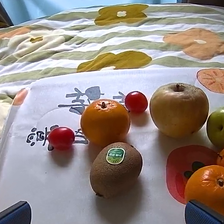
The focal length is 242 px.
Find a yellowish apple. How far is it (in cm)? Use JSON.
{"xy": [178, 110], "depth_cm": 25.7}
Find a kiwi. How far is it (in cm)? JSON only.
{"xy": [115, 169], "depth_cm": 23.7}
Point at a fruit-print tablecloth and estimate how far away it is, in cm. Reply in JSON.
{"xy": [63, 215], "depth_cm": 24.4}
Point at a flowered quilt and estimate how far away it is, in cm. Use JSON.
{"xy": [80, 47], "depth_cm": 92.7}
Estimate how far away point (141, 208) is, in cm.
24.1
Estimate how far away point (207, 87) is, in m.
0.36
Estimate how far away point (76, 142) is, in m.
0.31
